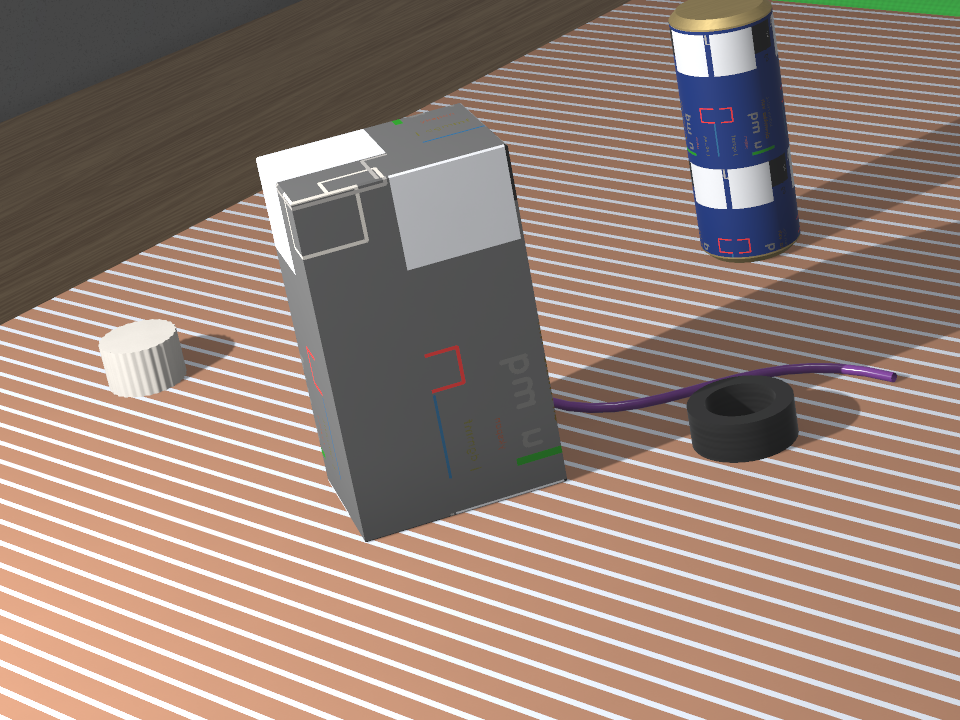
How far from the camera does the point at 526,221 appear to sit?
1368 millimetres

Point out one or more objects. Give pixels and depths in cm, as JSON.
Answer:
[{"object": "can", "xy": [735, 128], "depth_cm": 122.5}, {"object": "cap", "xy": [142, 358], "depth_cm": 123.1}]

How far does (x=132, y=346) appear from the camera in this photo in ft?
4.06

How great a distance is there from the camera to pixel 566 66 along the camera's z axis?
1.61 metres

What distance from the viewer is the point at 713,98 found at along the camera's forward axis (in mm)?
1221

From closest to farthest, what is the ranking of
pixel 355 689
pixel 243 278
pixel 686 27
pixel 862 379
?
1. pixel 355 689
2. pixel 862 379
3. pixel 686 27
4. pixel 243 278

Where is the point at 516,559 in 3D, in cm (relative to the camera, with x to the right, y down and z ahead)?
(1.5, 8.5, 102.0)

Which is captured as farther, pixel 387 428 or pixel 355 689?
pixel 387 428

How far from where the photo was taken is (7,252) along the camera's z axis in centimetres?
384.6

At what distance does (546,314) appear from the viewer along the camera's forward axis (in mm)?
1246

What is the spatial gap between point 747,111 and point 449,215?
265mm

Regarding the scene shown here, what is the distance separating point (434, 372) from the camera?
103.6cm

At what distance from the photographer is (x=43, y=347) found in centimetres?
132.2

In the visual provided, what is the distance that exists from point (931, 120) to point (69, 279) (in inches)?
96.71

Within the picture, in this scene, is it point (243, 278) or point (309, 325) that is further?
point (243, 278)

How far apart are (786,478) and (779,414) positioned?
0.03 m

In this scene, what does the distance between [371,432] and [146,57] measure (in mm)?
3731

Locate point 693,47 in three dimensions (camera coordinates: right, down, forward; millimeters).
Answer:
(108, -158, 1213)
